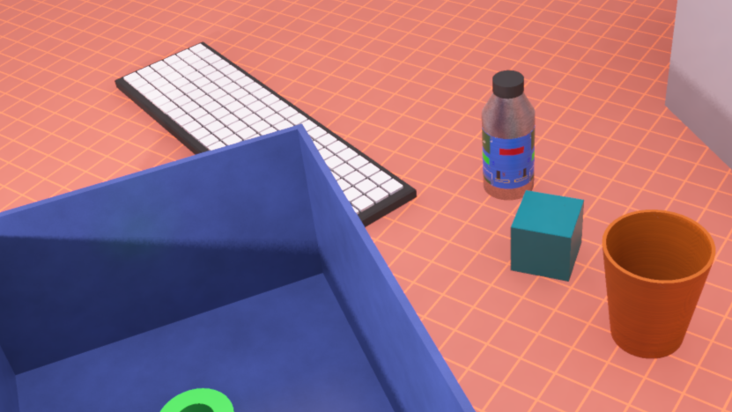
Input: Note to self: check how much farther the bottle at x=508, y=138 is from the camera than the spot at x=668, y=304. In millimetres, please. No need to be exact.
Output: 180 millimeters.
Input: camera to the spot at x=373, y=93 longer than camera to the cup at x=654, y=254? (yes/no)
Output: Yes.
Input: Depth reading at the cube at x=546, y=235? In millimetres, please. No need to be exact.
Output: 840 millimeters.
